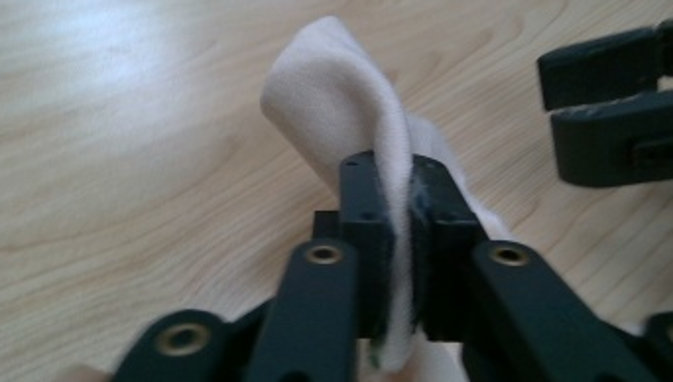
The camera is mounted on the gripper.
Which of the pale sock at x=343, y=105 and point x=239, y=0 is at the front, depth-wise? The pale sock at x=343, y=105
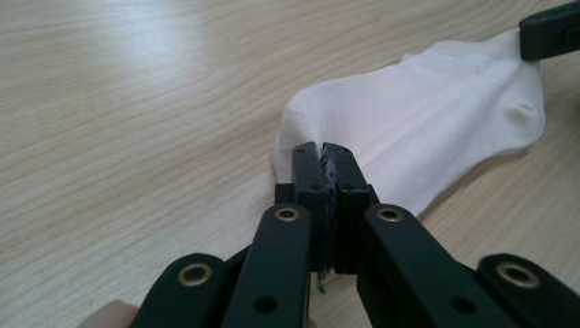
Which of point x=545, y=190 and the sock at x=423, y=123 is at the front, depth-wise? The sock at x=423, y=123
